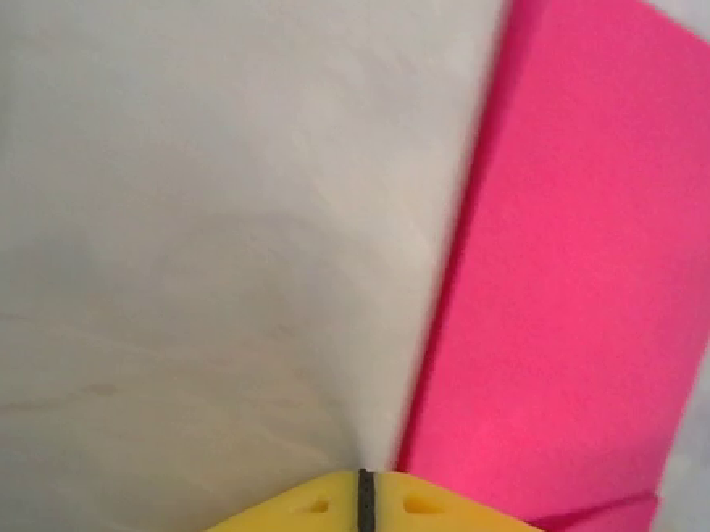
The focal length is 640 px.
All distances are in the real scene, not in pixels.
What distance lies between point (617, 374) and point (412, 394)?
0.057 metres

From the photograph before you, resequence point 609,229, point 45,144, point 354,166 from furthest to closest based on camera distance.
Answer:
point 609,229, point 354,166, point 45,144

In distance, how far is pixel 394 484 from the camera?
8.4cm

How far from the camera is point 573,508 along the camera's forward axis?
134 millimetres

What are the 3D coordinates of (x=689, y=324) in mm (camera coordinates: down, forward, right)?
(13, 141, 75)

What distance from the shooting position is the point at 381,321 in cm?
8.9

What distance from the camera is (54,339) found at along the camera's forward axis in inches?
2.44

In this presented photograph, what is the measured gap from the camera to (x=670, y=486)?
17.0 cm

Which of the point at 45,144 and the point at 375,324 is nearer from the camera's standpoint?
the point at 45,144

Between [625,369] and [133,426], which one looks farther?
[625,369]

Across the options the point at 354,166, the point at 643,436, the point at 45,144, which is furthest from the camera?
the point at 643,436

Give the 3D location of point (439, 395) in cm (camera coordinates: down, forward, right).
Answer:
(2.0, 9.9, 1.3)

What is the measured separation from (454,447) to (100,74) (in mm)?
77

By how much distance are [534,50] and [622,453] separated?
95 millimetres

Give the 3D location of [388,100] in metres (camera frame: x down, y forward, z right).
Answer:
(-0.021, 0.080, 0.004)

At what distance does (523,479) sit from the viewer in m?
0.119

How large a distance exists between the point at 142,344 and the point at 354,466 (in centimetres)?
3.9

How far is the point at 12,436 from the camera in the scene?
2.43 inches

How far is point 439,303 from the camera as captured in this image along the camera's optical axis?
9.6 centimetres

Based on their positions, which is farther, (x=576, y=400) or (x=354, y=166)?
(x=576, y=400)

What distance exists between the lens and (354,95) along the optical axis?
3.03 inches

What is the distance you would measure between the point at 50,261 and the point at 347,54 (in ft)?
0.132

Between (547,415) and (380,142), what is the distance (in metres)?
0.067
